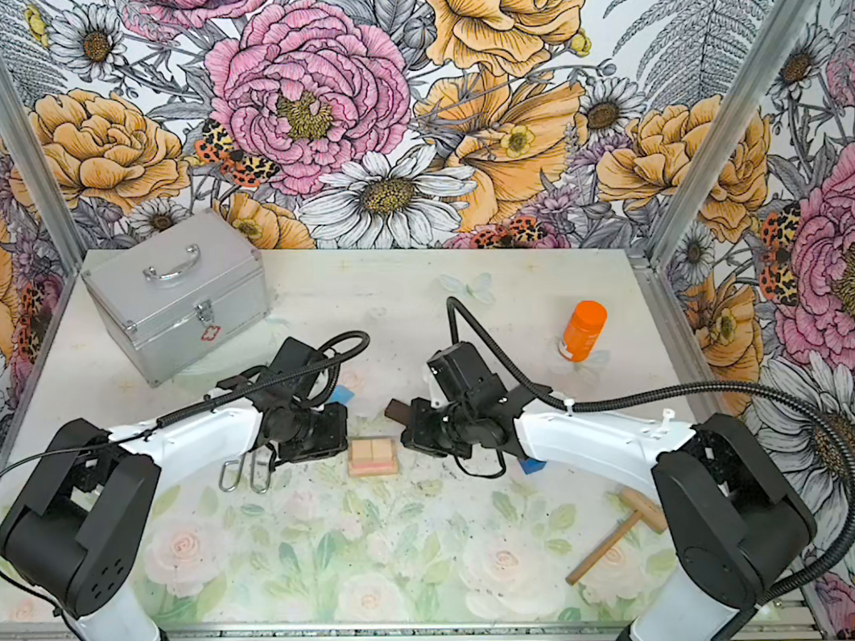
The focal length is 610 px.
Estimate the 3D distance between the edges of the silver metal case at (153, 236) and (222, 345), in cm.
21.5
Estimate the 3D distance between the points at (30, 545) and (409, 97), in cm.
83.5
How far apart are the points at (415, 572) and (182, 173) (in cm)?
77.9
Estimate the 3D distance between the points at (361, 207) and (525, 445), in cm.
64.4
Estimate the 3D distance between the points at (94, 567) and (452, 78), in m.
0.861
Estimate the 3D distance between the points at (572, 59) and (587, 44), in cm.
2.9
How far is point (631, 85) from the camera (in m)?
1.003
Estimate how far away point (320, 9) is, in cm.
90.2
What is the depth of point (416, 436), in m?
0.818
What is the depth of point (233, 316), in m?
1.008
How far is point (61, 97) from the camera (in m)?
0.998
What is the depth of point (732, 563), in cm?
46.7
